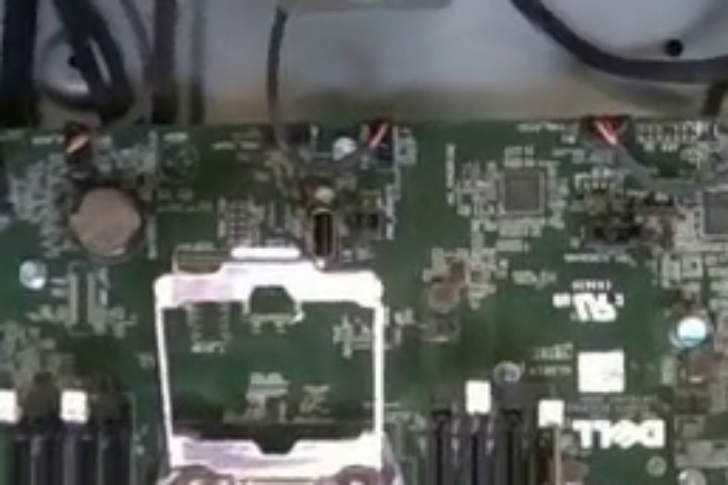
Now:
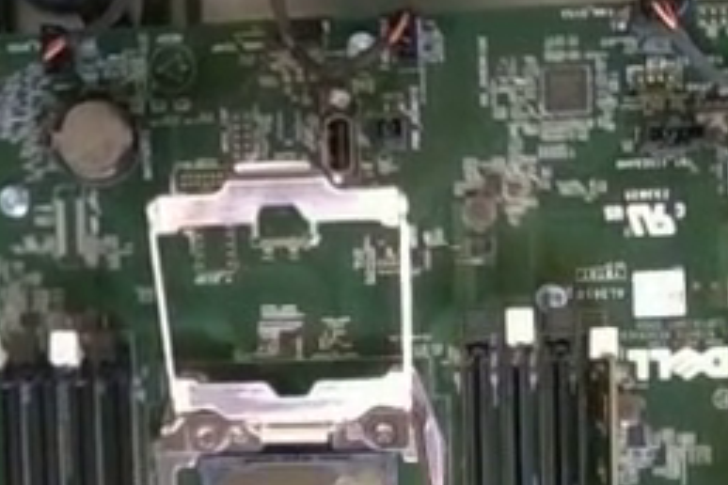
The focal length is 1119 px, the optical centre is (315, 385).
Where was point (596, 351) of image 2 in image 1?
[544, 420]
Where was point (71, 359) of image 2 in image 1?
[80, 416]
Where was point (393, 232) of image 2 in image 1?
[368, 312]
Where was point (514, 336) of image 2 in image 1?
[473, 406]
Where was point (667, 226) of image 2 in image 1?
[608, 313]
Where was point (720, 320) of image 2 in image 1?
[654, 396]
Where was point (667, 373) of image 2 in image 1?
[607, 442]
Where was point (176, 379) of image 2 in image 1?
[173, 436]
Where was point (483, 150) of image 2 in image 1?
[449, 243]
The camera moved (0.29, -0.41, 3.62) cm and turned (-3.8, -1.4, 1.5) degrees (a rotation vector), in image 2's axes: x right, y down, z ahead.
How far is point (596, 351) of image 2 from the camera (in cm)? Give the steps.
In image 1: (544, 420)
Lens distortion: small
Corrected for the turn = (544, 420) rotated by (3.8, 1.4, -1.5) degrees = (573, 339)
Parallax in x = 573 - 596 = -23 px
Pixels from centre = 573 - 315 = 258 px
Depth = (focal length * move right - pixels from centre * move ahead) / parallax = (1119 * 0.29 - 258 * 3.62) / (-23) = (324.51 - 933.96) / (-23) = -609.45 / (-23) = 26.5 cm
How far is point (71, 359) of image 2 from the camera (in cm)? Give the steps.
In image 1: (80, 416)
Lens distortion: small
Corrected for the turn = (80, 416) rotated by (3.8, 1.4, -1.5) degrees = (108, 348)
Parallax in x = 108 - 71 = 37 px
Pixels from centre = 108 - 315 = -207 px
Depth = (focal length * move right - pixels from centre * move ahead) / parallax = (1119 * 0.29 - (-207) * 3.62) / 37 = (324.51 - (-749.34)) / 37 = 1073.85 / 37 = 29.0 cm
